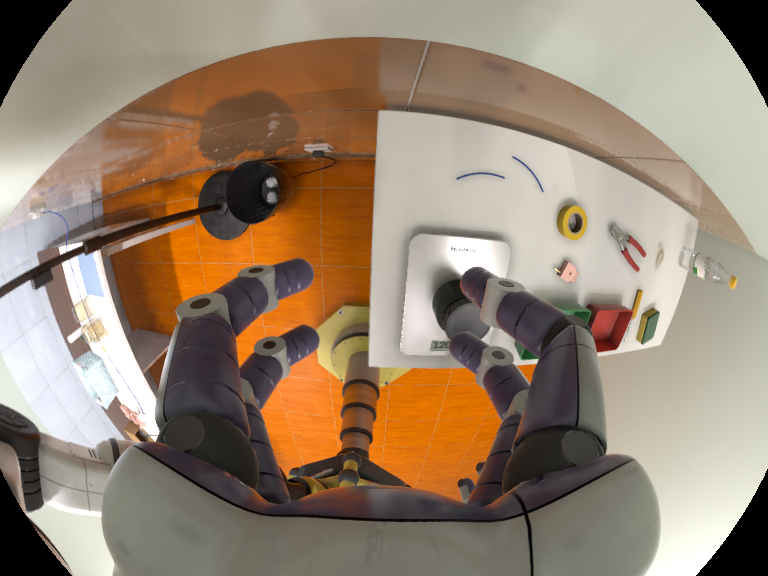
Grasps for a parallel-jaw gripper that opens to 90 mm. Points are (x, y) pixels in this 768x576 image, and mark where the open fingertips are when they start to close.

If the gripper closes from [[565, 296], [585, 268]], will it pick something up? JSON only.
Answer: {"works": false, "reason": "misses"}

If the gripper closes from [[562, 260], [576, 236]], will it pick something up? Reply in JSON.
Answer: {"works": false, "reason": "finger_hits_object"}

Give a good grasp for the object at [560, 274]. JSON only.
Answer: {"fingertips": [[556, 282], [571, 258]]}

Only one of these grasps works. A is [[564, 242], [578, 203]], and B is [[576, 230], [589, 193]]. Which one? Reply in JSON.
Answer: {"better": "A", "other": "finger_hits_object"}

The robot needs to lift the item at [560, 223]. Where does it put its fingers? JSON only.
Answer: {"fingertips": [[565, 243], [574, 199]]}

